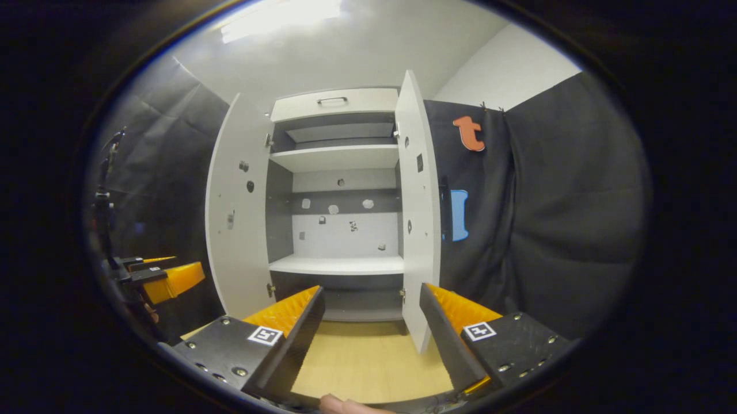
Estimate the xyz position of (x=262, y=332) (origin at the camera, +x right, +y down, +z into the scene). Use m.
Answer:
(-0.056, 0.072, 0.064)

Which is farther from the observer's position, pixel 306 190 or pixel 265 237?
pixel 306 190

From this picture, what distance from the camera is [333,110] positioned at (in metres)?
0.581

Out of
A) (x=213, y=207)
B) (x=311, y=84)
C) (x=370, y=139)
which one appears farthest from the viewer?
(x=311, y=84)

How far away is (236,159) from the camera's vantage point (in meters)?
0.386

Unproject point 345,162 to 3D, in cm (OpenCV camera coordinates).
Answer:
(-9.7, -22.9, 72.9)

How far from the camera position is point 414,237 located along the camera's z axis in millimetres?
437

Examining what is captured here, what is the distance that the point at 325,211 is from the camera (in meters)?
0.878

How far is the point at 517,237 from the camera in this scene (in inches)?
33.14

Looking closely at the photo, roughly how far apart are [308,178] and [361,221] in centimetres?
36.0

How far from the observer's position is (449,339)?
7.2 cm

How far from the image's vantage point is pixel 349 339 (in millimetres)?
575

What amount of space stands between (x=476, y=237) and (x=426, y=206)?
781mm

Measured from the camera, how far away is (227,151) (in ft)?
1.117

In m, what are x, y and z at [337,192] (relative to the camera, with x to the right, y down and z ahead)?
(-0.153, -0.105, 0.877)

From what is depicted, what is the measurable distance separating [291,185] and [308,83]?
1808 millimetres

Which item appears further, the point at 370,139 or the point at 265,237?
the point at 370,139

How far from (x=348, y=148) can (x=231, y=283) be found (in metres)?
0.583

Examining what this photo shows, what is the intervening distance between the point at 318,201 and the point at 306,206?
6.7 centimetres

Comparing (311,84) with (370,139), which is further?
(311,84)

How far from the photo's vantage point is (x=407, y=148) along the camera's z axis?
1.514 feet

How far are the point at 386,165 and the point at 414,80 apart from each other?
0.490m

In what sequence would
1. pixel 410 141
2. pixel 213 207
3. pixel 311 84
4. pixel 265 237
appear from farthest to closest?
pixel 311 84, pixel 265 237, pixel 410 141, pixel 213 207
